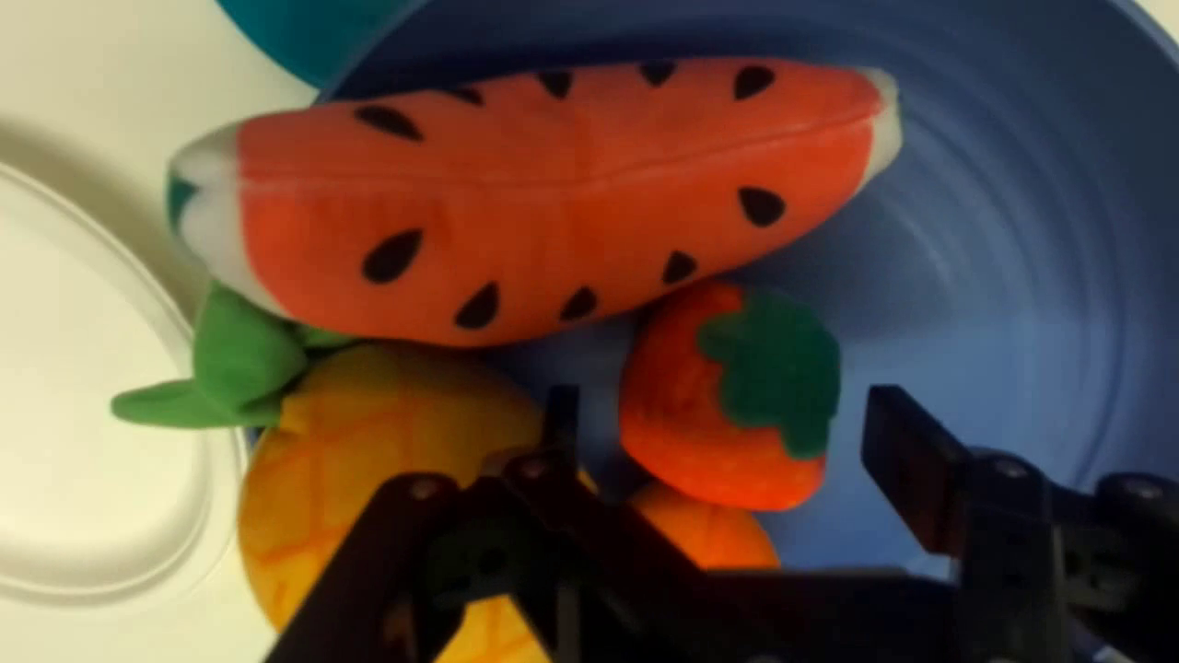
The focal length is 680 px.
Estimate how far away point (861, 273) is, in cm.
18.4
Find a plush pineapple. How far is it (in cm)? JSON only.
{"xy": [368, 460], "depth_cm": 14.3}
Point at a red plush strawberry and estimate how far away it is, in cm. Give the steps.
Position in the image: (682, 415)
Edge pixels: (622, 374), (833, 416)
Size in pixels = √((833 − 622)² + (416 − 374)²) = 215 px
Actual size ≈ 5.3 cm
Depth = focal length × actual size ÷ size in pixels = 680 × 5.3 ÷ 215 = 16.8 cm
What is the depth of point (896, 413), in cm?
14.7
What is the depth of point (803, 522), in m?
0.22
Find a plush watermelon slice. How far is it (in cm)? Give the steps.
Position in the image: (571, 203)
Edge pixels: (198, 257), (899, 148)
Size in pixels = √((899 − 198)² + (257 − 148)²) = 709 px
Actual size ≈ 13.9 cm
Depth = focal length × actual size ÷ size in pixels = 680 × 13.9 ÷ 709 = 13.3 cm
